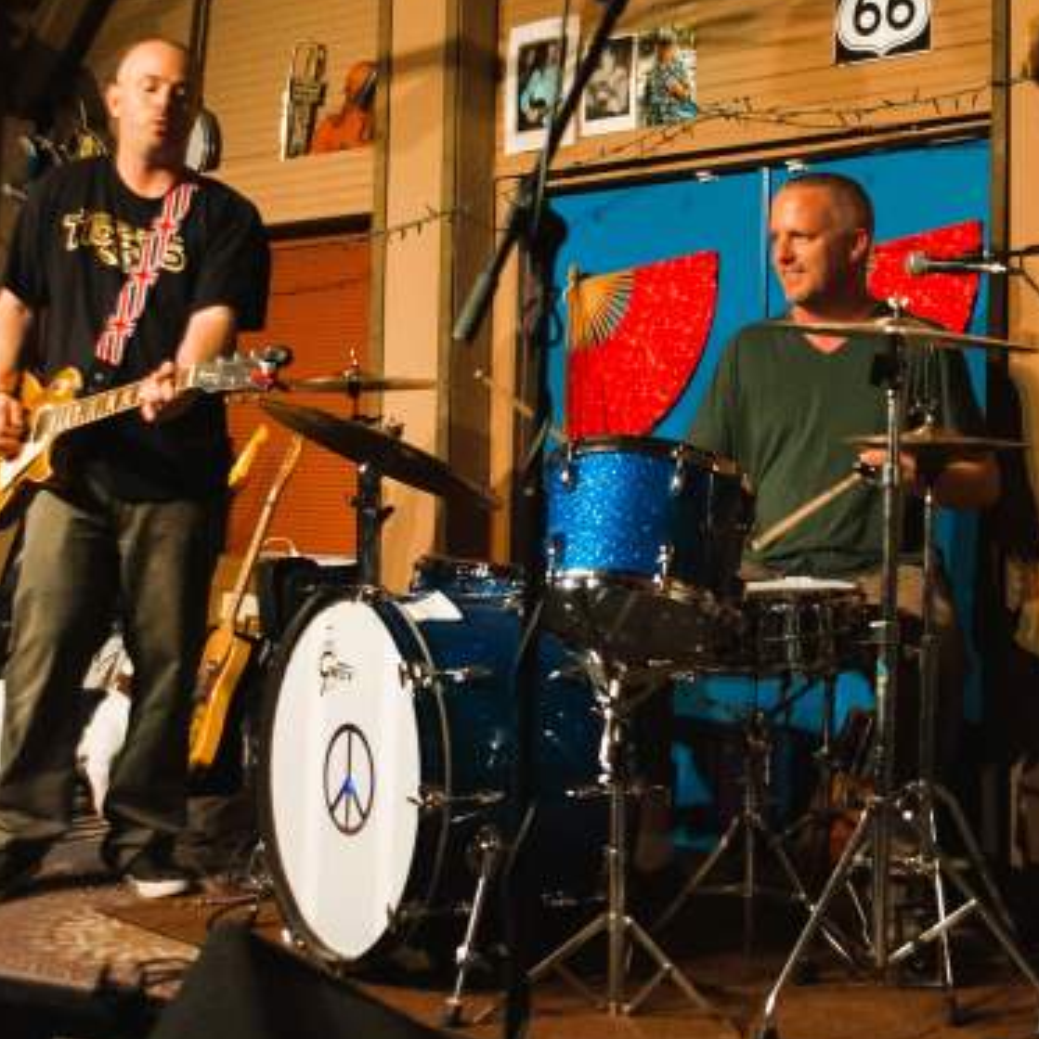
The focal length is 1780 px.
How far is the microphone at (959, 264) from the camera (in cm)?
455.1
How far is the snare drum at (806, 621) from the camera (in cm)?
397.3
